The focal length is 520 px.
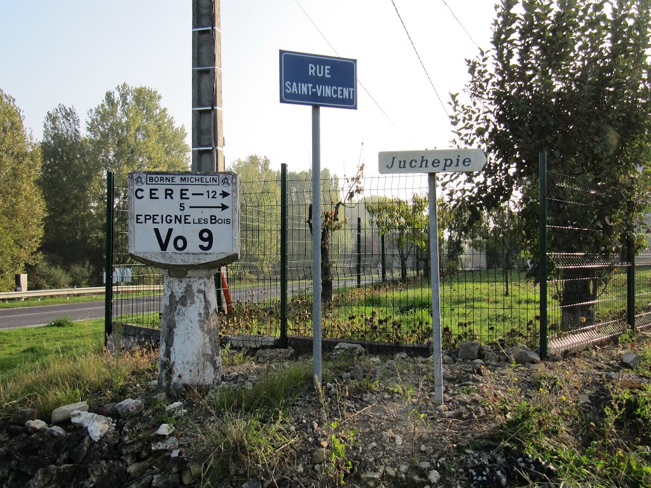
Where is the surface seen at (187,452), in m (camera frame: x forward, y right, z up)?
(3.55, -0.94, -1.43)

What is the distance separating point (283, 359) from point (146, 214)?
94.1 inches

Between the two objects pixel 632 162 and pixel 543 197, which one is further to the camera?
pixel 632 162

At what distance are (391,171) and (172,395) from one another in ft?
8.73

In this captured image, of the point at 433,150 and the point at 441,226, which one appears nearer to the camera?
the point at 433,150

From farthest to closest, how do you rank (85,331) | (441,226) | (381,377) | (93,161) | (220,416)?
(93,161) > (85,331) > (441,226) > (381,377) > (220,416)

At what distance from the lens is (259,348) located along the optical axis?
6.34 metres

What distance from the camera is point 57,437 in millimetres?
3787

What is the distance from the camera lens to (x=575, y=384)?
14.4ft

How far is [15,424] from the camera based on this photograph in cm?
395

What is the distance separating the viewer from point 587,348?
621 centimetres

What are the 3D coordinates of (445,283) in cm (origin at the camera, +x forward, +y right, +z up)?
(699, 161, -53)

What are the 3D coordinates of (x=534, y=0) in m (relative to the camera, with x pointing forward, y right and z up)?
(6.90, 2.77, 3.23)

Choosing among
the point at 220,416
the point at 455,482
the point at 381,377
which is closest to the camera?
the point at 455,482

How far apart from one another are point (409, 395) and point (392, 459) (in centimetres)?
85

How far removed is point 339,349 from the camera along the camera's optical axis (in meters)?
5.88

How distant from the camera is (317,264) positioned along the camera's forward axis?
14.4 feet

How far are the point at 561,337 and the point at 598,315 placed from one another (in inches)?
56.4

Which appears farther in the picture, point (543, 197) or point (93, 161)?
point (93, 161)

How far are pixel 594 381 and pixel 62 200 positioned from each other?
3927 cm

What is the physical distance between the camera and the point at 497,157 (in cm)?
742

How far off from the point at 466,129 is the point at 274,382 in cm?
490

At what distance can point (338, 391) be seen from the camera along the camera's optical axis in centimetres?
422
